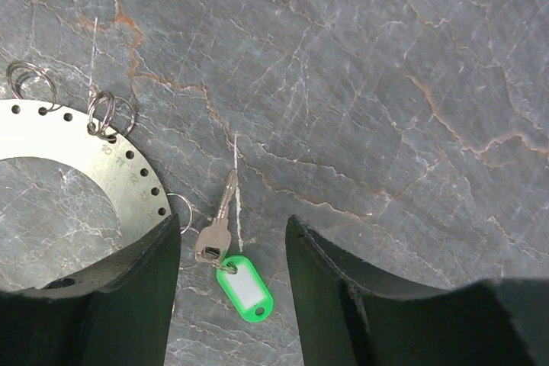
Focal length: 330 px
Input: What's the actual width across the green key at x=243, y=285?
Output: 2.2 cm
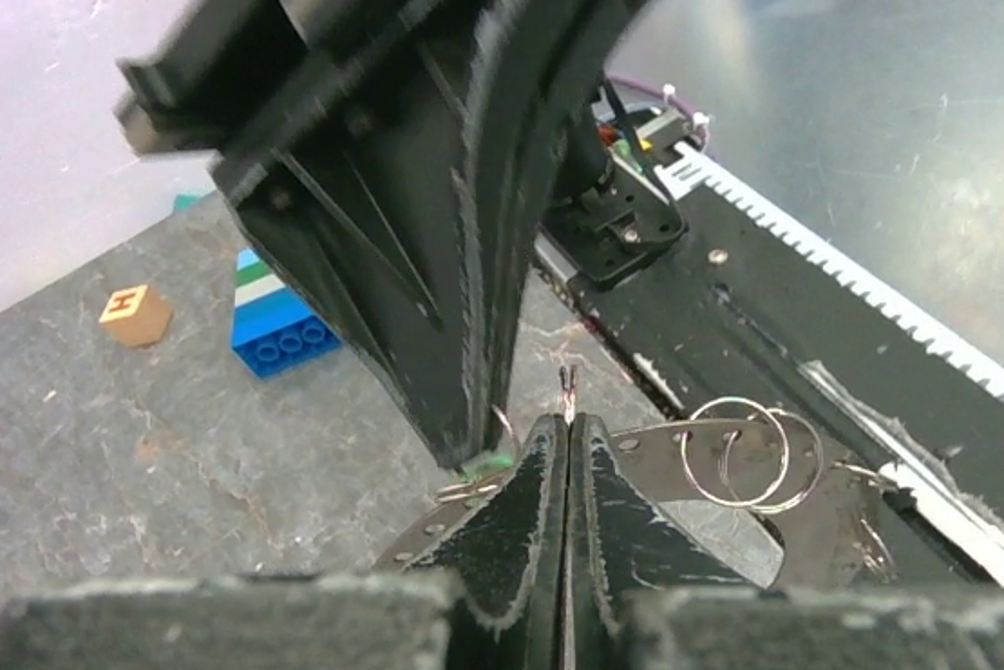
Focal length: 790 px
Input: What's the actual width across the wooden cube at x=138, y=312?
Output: 4.5 cm
